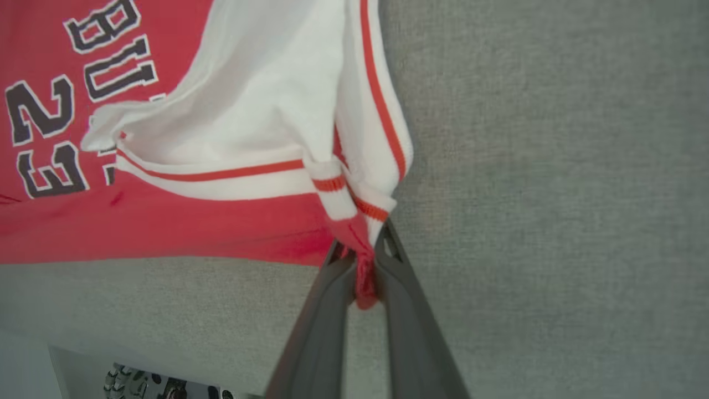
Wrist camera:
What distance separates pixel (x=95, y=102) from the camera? Roughly 16.2 centimetres.
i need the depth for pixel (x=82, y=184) Roughly 16.9 centimetres.
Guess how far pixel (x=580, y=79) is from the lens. Roughly 11.0 centimetres.
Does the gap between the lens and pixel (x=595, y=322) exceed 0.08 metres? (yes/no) Yes.
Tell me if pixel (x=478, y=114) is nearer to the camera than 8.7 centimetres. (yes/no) No.
